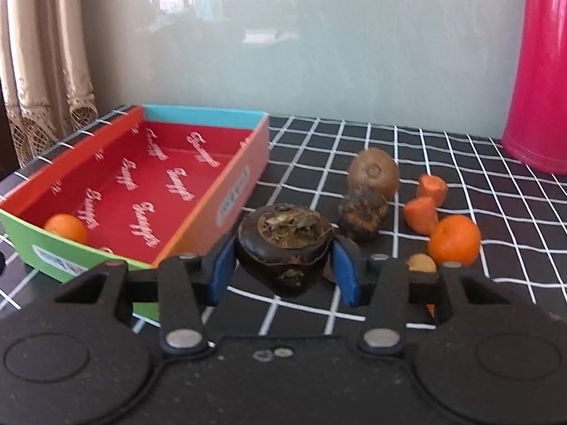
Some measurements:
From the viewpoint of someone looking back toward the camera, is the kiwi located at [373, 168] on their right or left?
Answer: Left.
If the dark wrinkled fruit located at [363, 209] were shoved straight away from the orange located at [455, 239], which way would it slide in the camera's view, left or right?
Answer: Left.
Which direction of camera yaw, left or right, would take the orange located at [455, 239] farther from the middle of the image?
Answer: Left.
